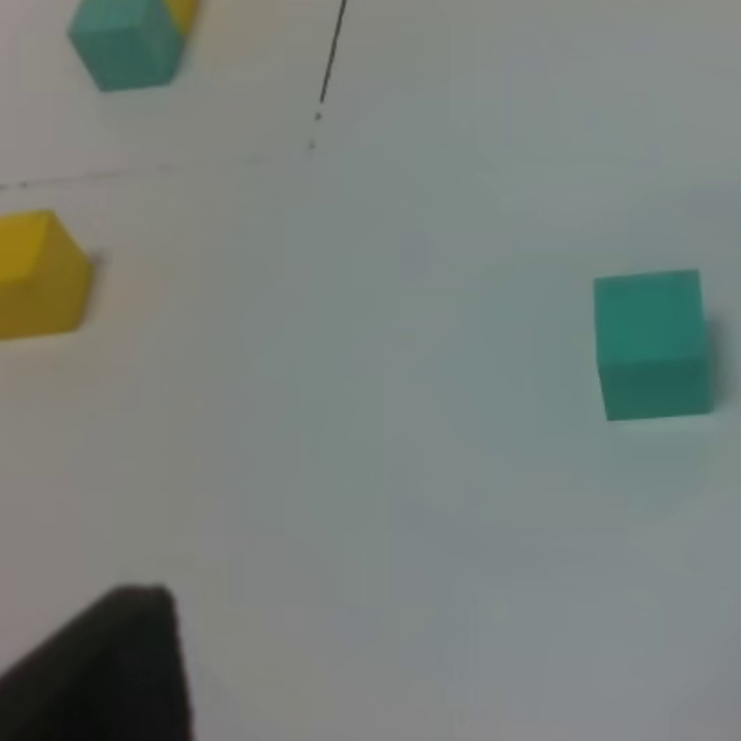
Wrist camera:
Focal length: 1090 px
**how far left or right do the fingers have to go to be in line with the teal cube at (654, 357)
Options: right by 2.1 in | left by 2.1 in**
right by 2.1 in

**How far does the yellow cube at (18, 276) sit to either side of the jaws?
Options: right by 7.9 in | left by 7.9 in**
left by 7.9 in

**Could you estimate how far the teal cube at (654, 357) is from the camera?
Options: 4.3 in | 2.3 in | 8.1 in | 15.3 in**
15.3 in

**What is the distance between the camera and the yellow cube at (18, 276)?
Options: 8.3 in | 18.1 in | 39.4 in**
18.1 in

